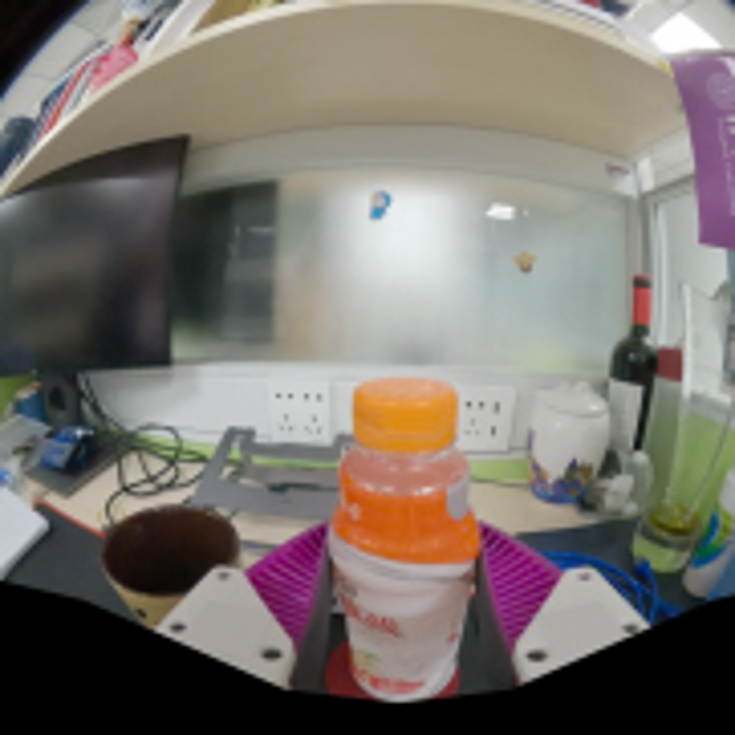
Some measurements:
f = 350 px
> Camera-to-white mug at [566, 436] range (mm)? Roughly is fine. Answer in JSON.
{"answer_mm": 321}
> Which is farther away in this picture, pixel [265, 156] or the red capsule at [643, 302]? Answer in JSON.
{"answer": "pixel [265, 156]"}
> Determine whether pixel [229, 176] is positioned farther from the camera than pixel [298, 115]. Answer in JSON.
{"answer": true}
